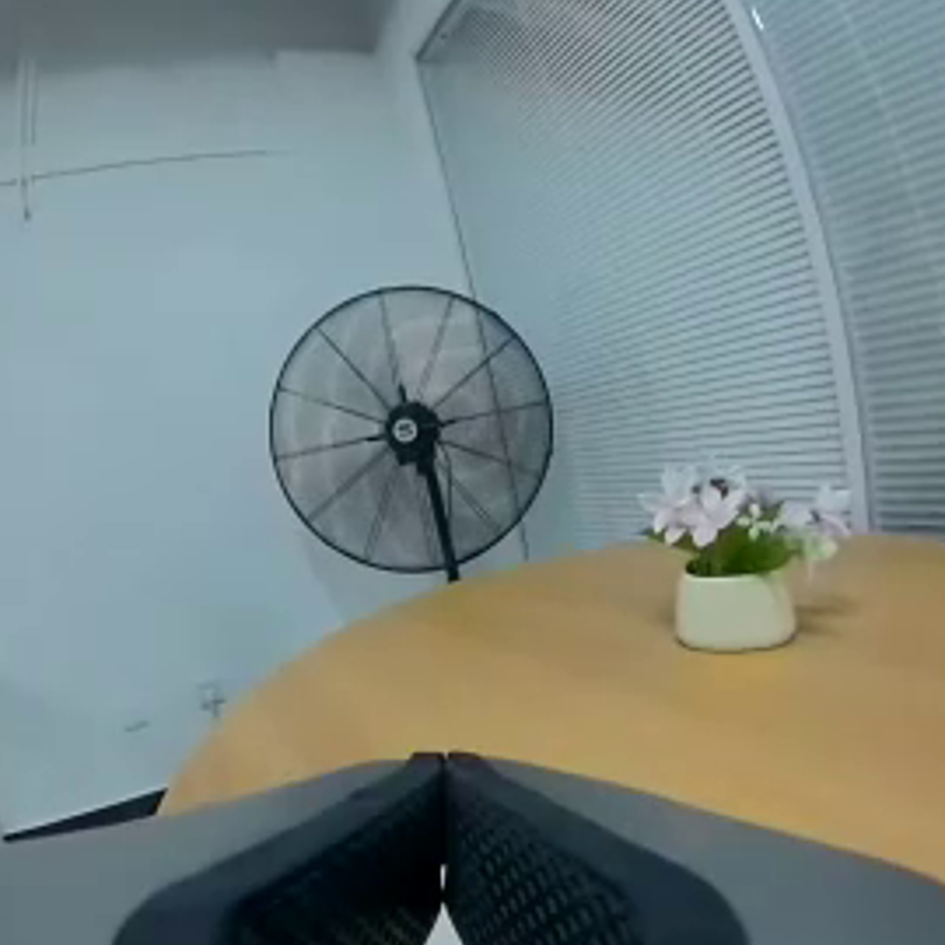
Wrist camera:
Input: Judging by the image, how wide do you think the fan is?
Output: Roughly 74.6 cm
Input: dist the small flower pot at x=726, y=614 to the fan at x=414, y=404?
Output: Roughly 106.5 cm
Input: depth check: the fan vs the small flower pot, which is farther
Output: The fan
